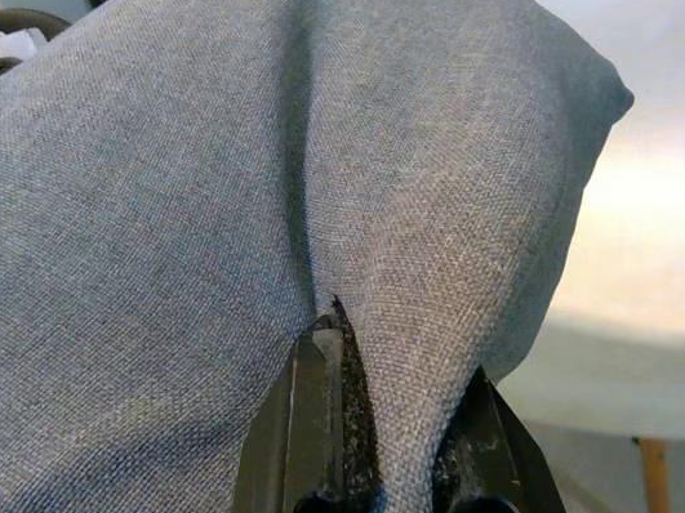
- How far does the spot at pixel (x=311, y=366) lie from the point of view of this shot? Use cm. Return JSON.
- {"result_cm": 8}
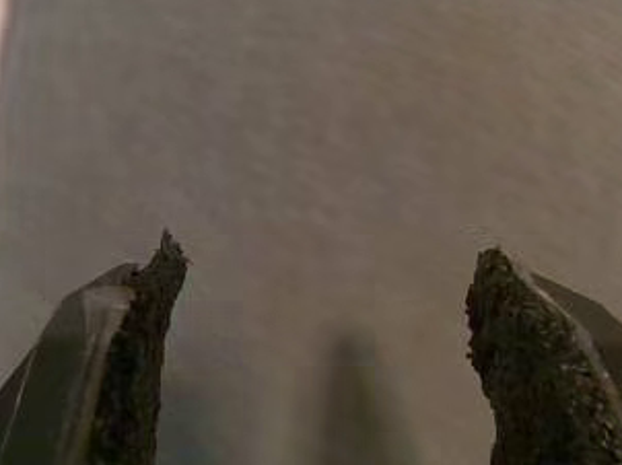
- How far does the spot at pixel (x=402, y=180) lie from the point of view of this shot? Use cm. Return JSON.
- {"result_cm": 21}
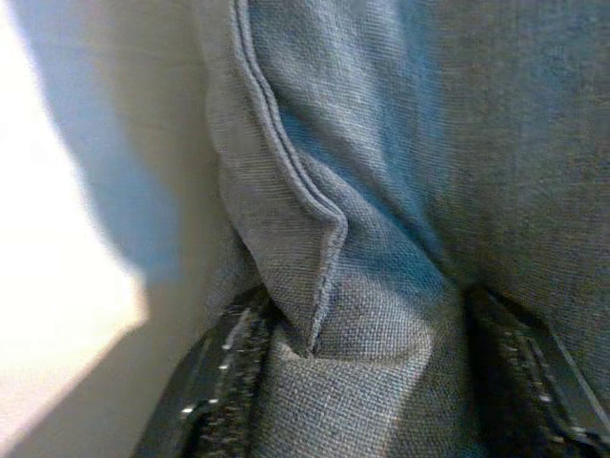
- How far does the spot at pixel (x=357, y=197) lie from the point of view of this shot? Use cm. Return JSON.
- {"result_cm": 8}
